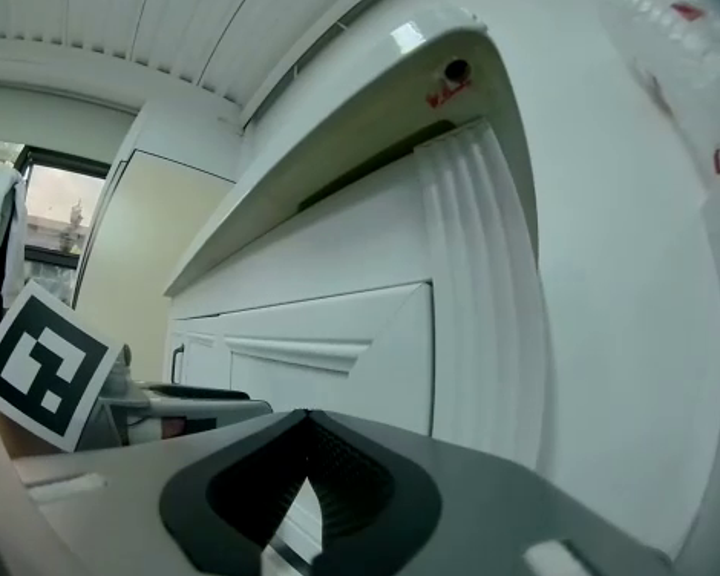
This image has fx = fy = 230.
How far is point (414, 111) from where the picture was taken?
a) 7.1 cm
b) 12.3 cm
=> b
How far is point (299, 273) from where the picture was taken?
a) 20.7 cm
b) 12.8 cm
=> a
How far is point (186, 301) from where the picture was taken?
a) 51.9 cm
b) 102.4 cm
=> a
How far is point (437, 236) from where the picture was taken?
a) 12.9 cm
b) 7.3 cm
c) 22.8 cm
d) 40.2 cm
=> a
How far is point (368, 434) from where the picture was taken?
a) 1.8 cm
b) 17.0 cm
c) 3.8 cm
d) 8.0 cm
=> d
